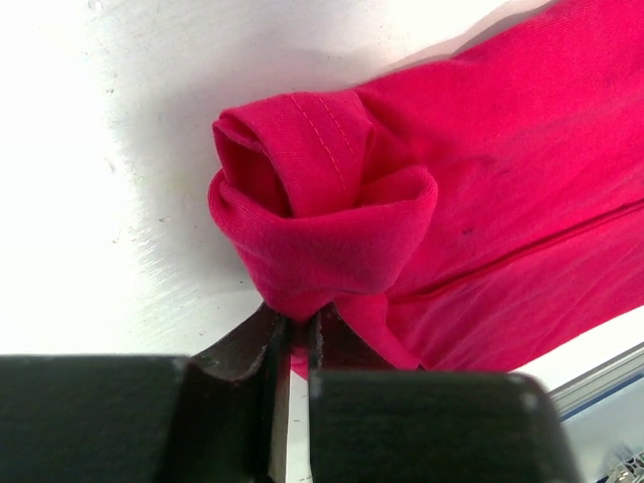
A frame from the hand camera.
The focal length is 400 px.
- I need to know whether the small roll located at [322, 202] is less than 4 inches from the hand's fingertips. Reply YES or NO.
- YES
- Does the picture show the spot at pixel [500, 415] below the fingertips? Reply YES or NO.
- YES
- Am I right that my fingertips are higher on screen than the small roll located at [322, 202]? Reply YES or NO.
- NO
